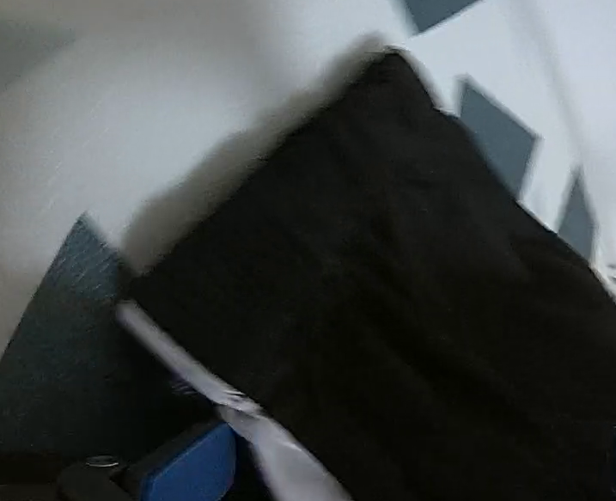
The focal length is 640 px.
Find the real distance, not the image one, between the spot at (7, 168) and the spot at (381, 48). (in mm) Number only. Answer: 180
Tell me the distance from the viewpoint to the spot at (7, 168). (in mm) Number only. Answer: 164
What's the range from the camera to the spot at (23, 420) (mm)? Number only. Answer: 170
